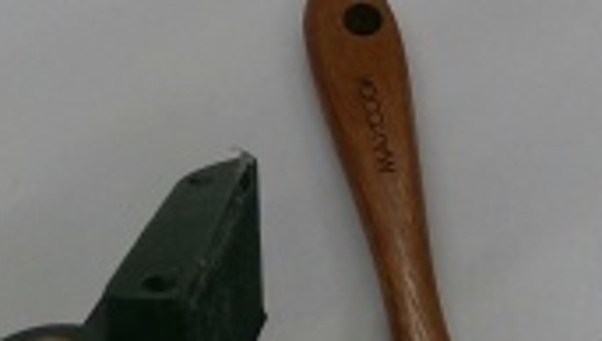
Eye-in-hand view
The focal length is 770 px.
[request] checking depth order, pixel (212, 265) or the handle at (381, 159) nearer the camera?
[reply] pixel (212, 265)
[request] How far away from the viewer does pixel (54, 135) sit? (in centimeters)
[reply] 18.8
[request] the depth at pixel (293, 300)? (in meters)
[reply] 0.168
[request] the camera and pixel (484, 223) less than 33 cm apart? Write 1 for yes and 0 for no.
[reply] 1
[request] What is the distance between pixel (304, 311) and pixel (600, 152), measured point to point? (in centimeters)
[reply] 8.0
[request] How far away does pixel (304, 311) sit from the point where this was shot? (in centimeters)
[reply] 16.7
